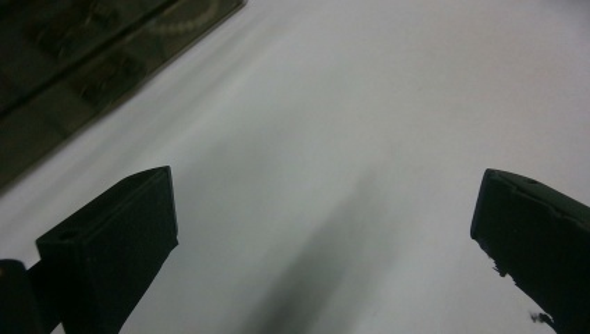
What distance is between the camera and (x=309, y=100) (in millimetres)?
192

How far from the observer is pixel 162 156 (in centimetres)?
16.6

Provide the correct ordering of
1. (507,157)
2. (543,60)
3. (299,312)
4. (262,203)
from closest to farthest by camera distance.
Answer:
(299,312) → (262,203) → (507,157) → (543,60)

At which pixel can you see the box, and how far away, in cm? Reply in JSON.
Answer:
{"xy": [85, 77], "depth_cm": 15.1}

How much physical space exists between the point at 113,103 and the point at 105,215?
0.139 metres

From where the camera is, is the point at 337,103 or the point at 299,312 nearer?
the point at 299,312

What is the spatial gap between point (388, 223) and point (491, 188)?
3.34 inches

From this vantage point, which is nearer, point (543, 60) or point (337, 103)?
point (337, 103)

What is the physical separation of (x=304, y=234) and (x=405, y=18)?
7.48 inches

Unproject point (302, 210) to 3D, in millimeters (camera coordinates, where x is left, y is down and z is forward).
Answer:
(-5, 24, 161)

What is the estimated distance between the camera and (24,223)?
0.144 metres

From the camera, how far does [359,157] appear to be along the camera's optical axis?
0.584 ft

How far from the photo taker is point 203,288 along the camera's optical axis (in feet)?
0.459

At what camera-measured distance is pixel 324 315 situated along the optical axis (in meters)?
0.140

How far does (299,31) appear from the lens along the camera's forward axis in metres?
0.218

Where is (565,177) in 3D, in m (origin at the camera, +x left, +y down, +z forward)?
(-0.170, 0.007, 0.186)

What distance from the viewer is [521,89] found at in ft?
0.704
